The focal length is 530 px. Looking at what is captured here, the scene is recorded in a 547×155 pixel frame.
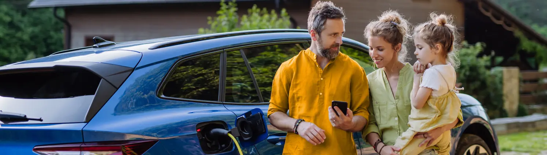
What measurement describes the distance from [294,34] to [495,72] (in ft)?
29.5

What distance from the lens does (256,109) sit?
9.19 feet

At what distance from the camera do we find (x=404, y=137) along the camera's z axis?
280 cm

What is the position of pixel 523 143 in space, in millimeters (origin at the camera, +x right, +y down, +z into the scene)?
(4070, 1081, 8695)

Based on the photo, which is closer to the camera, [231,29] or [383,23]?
[383,23]

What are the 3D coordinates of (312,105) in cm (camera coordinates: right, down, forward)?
(20, 15, 274)

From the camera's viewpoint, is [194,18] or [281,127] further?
[194,18]

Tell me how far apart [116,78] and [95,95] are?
0.14m

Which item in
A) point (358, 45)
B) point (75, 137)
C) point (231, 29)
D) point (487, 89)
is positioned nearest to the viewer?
point (75, 137)

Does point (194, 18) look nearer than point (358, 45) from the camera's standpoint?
No

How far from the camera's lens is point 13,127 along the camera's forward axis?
8.42 ft

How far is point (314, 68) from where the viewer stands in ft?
9.05

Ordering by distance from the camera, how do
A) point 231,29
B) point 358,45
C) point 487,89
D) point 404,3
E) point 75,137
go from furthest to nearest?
1. point 404,3
2. point 487,89
3. point 231,29
4. point 358,45
5. point 75,137

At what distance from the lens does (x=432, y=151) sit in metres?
3.00

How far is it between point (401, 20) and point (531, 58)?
14.4 metres

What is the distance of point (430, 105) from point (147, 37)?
45.7 ft

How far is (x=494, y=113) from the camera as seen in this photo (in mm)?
11211

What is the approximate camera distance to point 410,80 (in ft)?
9.60

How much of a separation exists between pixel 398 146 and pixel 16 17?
38.1m

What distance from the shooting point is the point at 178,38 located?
3.43m

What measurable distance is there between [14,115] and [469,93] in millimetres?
9862

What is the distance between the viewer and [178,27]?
1504 centimetres

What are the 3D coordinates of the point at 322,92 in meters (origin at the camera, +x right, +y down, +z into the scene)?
(0.25, 0.08, 2.72)
